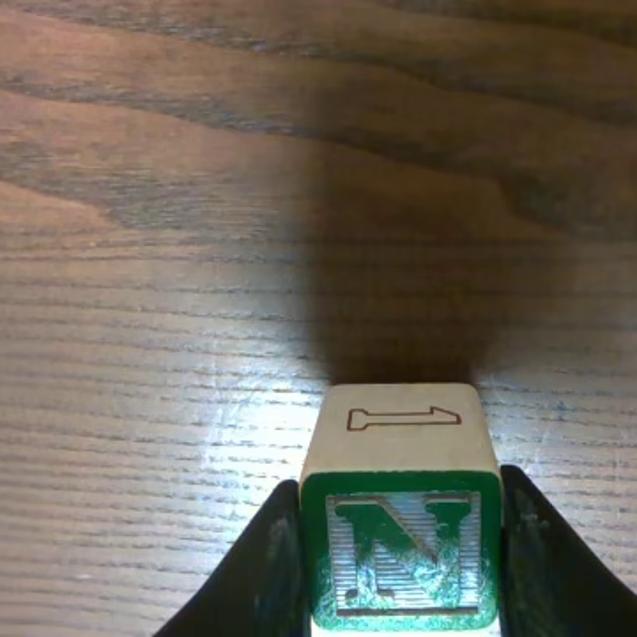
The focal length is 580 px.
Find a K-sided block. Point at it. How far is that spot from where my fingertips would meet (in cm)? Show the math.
Where the fingertips would meet: pixel (385, 526), depth: about 9.5 cm
K-sided block: pixel (402, 501), depth: about 8.2 cm
Ahead = object depth - fingertip depth = 8.2 - 9.5 = -1.3 cm
Right of the fingertips: about 0.2 cm
Down from the fingertips: about -0.8 cm
Straight-line distance = sqrt(ahead^2 + right^2 + down^2) = sqrt((-1.3)^2 + 0.2^2 + (-0.8)^2) = 1.5 cm
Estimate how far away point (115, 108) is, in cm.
11.1
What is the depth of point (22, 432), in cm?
12.8
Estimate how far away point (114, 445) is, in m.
0.13
